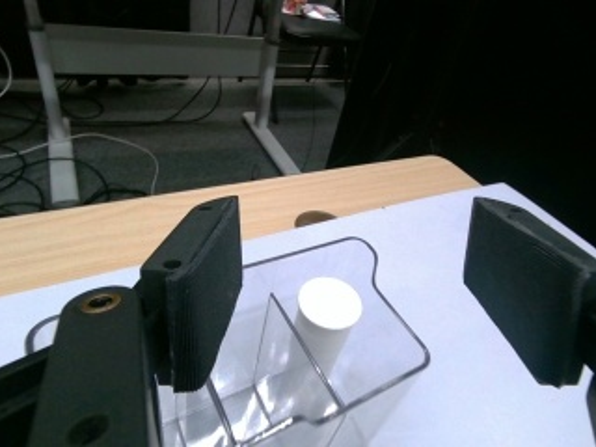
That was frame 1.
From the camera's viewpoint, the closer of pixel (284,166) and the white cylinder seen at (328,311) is the white cylinder seen at (328,311).
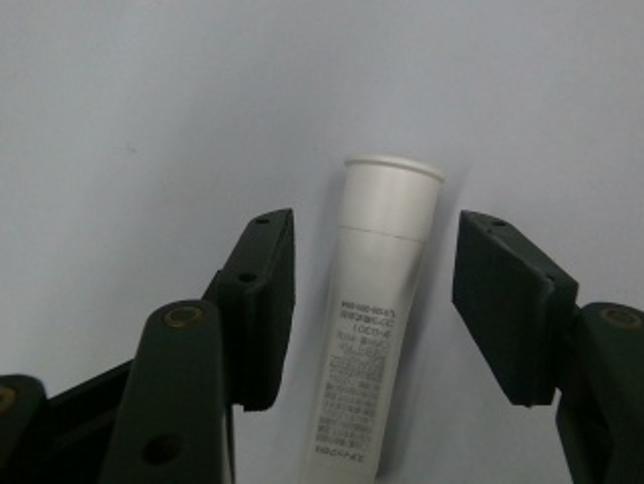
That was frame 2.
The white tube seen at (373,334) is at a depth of 106 mm.
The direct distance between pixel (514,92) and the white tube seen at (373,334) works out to 85 mm.
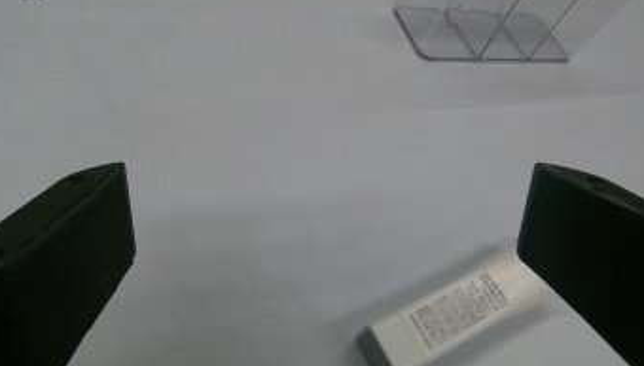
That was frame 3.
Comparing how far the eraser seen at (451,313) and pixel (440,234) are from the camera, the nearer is the eraser seen at (451,313).
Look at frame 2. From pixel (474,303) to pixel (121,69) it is 127 mm.
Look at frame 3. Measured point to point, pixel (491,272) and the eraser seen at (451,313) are 27 mm apart.
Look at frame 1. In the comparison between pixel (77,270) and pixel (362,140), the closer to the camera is pixel (77,270).
